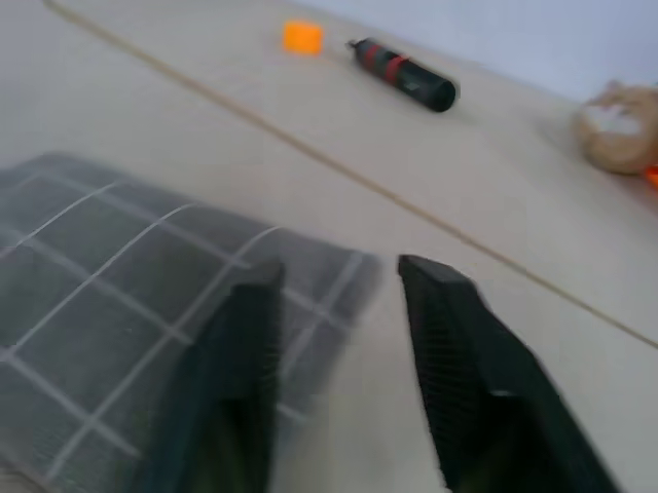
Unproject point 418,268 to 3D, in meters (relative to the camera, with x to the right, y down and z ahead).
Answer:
(0.020, 0.005, 0.087)

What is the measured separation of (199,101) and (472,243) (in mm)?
272

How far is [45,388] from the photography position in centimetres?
14.3

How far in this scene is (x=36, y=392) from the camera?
0.466 ft

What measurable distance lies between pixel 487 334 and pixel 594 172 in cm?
35.2

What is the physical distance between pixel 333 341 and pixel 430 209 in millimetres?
147

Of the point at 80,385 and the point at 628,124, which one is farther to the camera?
the point at 628,124

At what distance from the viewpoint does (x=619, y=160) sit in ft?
1.118

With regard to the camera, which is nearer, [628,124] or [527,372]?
[527,372]

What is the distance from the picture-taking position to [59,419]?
0.449 ft

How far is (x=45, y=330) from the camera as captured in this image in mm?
154

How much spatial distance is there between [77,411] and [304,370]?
0.080 metres

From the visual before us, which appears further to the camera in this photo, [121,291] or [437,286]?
[121,291]

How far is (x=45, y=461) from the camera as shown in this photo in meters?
0.128

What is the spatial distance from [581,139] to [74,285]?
1.325ft

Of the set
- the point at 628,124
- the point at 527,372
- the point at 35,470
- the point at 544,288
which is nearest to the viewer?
the point at 527,372

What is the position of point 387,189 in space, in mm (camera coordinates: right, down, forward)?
(46, -41, 296)

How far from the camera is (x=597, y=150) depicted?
1.165 ft

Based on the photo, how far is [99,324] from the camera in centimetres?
15.7

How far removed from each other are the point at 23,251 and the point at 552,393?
0.201m

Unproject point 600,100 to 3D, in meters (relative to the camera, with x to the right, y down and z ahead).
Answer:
(0.243, -0.128, 0.353)

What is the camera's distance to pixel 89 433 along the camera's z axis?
134 mm

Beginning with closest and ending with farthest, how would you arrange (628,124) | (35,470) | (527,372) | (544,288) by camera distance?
(527,372), (35,470), (544,288), (628,124)
